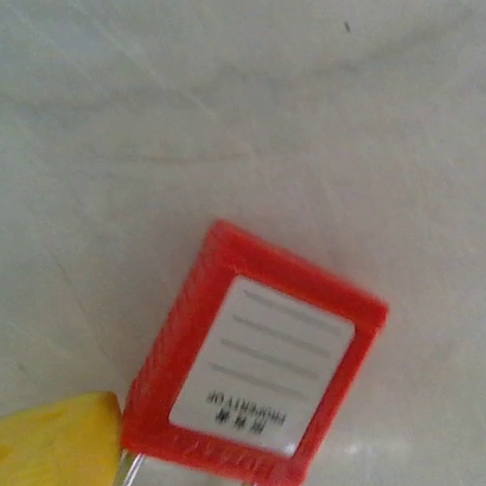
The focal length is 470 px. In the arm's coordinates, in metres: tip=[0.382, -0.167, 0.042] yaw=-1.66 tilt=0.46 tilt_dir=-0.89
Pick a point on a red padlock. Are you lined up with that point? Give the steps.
Red padlock: pixel (256, 363)
Where the gripper would land: (311, 405)
Error right in the image ≈ -0.011 m
Error up in the image ≈ 0.011 m
Image right, in the arm's axes = (cos(yaw), sin(yaw)) = (cos(-1.66), sin(-1.66)) = (-0.089, -0.996)
Image up, in the arm's axes = (-sin(yaw), cos(yaw)) = (0.996, -0.089)
Move = error right × image right + error up × image up = -0.011 × (-0.089, -0.996) + 0.011 × (0.996, -0.089) = (0.012, 0.010) m
Goal = tip + move = (0.382, -0.167) + (0.012, 0.010) = (0.394, -0.157) m
Length of the move = √(0.012² + 0.010²) = 0.016 m
Lined up (within 0.02 m)? 0.016 < 0.02, so yes
